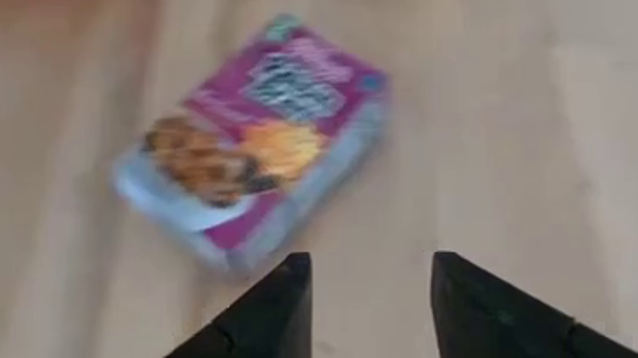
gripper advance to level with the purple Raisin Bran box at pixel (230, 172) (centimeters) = 14
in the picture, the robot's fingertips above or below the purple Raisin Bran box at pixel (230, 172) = below
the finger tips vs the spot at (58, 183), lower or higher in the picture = lower
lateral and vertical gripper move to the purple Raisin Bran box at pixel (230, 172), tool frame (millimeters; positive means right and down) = [-48, 29]
